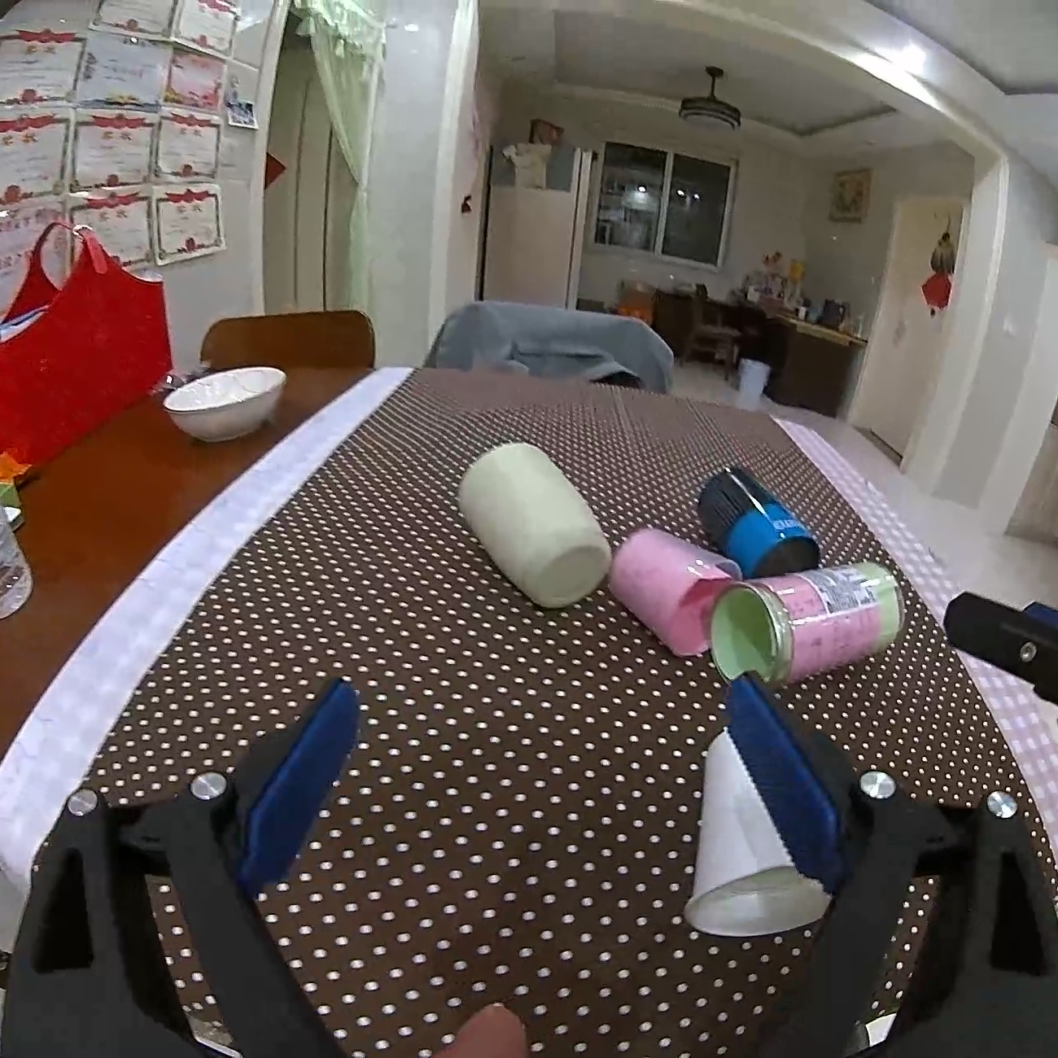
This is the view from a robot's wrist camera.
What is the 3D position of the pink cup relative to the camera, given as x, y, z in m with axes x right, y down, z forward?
(0.075, 0.019, 0.293)
